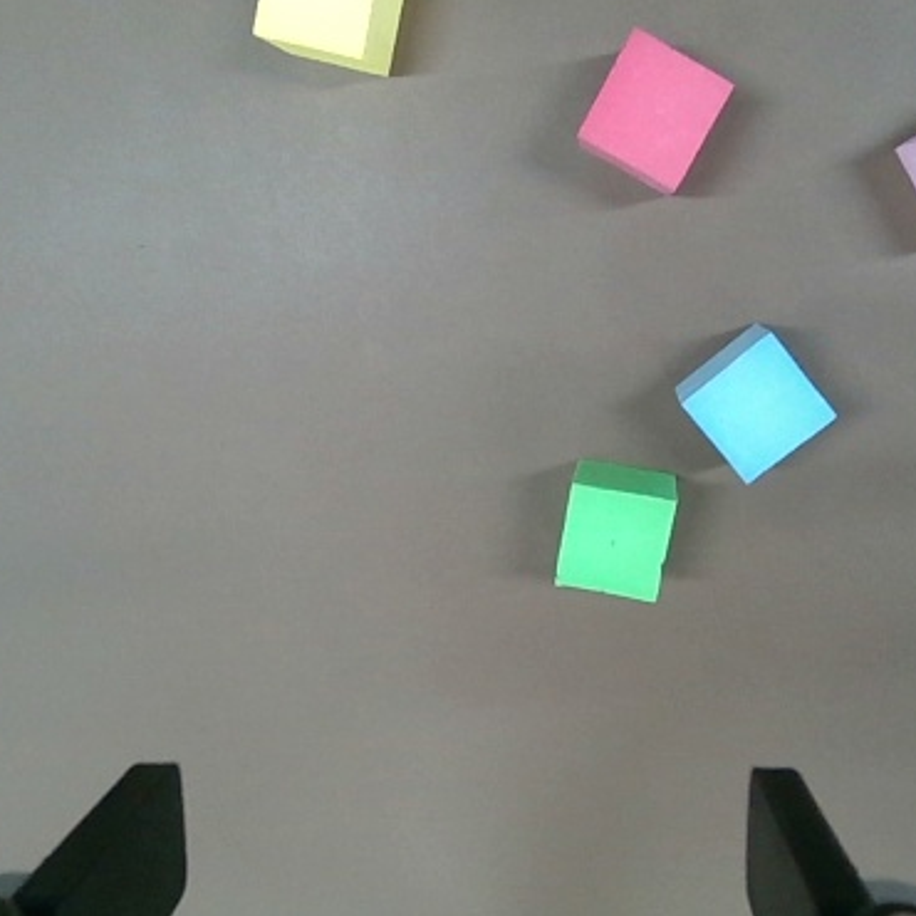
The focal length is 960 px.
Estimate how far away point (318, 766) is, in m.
0.66
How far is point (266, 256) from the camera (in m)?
0.59
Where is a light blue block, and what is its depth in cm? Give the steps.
Position in the image: (751, 399)
Opposite edges: (717, 355), (791, 451)
Span in the image = √((791 − 717)² + (451 − 355)²) = 121 px
Real span ≈ 6.6 cm
Depth = focal length × real span ÷ span in the image = 960 × 6.6 ÷ 121 = 52.4 cm
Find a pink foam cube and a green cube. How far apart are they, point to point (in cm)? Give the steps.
Pink foam cube: pixel (657, 105), depth ≈ 49.0 cm
Green cube: pixel (620, 506), depth ≈ 53.7 cm
Gap across the image ≈ 20.8 cm
Depth gap = 53.7 − 49.0 = 4.7 cm
Total distance = √(gap across the image² + depth gap²) = √(20.8² + 4.7²) = 21.3 cm
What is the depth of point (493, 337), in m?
0.58
